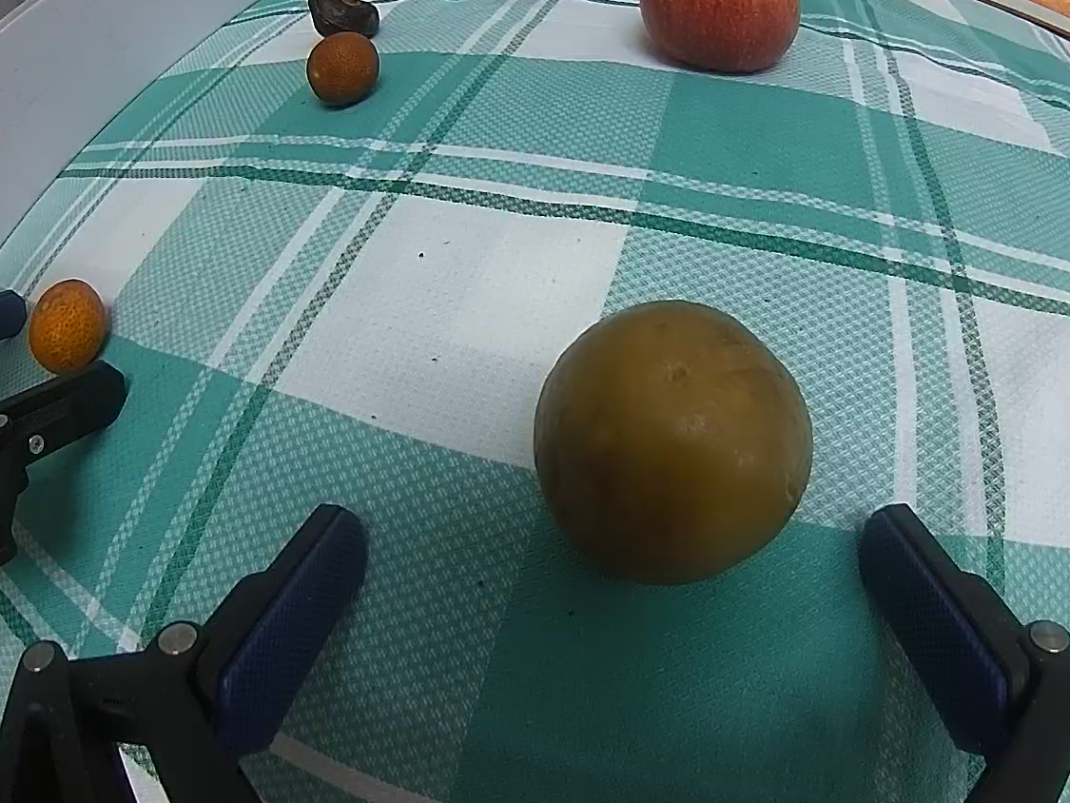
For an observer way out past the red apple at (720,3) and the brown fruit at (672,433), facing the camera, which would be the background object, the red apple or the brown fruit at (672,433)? the brown fruit
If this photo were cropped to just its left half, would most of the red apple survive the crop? no
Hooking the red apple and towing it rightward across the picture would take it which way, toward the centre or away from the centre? away from the centre
